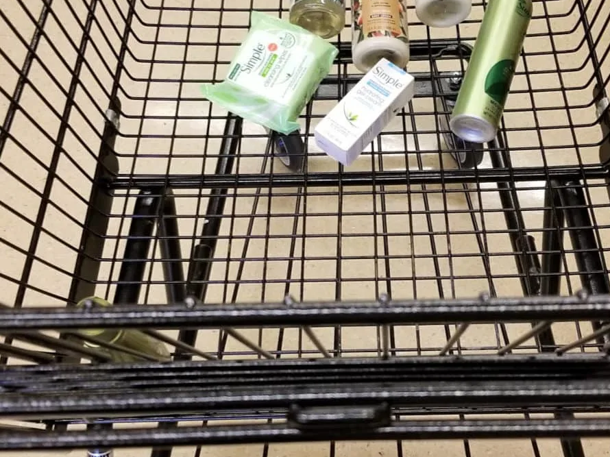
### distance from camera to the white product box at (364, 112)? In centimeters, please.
around 116.6 cm

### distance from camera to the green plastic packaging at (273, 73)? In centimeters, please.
around 119.7 cm

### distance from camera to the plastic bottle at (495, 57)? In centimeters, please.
around 119.5 cm

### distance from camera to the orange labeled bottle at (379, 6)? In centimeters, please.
around 122.5 cm

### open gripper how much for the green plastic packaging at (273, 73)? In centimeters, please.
around 10.7 cm

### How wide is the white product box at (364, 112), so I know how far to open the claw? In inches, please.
around 2.3 in

